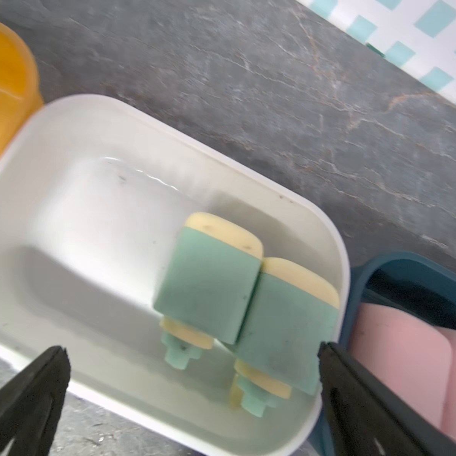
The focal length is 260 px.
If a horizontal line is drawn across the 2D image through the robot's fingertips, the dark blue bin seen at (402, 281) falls above it.
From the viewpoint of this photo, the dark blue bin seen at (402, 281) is 0.222 metres away.
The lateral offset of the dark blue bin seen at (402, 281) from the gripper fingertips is 0.183 metres right.
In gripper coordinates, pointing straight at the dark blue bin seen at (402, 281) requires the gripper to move down.
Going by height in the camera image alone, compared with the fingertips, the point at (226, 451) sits lower.
